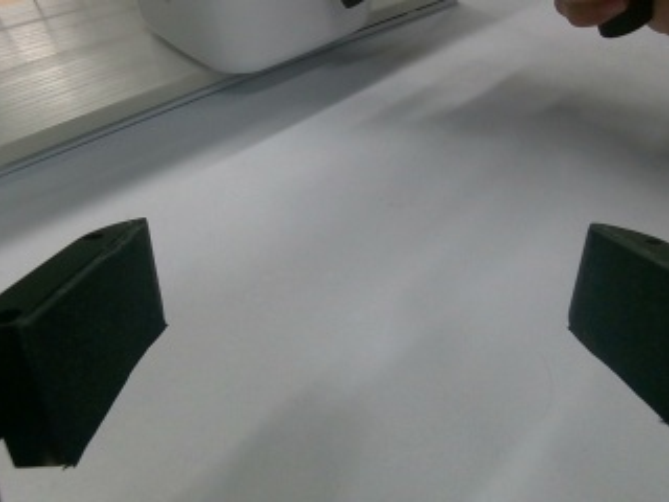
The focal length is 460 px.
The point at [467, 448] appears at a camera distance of 0.137 metres.
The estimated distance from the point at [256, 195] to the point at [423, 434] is 0.124 metres.
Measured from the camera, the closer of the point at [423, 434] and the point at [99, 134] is the point at [423, 434].
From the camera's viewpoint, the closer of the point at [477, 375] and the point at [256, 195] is the point at [477, 375].
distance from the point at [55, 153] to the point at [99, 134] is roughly 0.022 metres
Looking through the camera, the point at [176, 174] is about 0.215 metres away.
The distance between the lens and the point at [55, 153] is 0.218 metres.
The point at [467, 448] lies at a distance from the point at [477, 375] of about 0.025 metres.
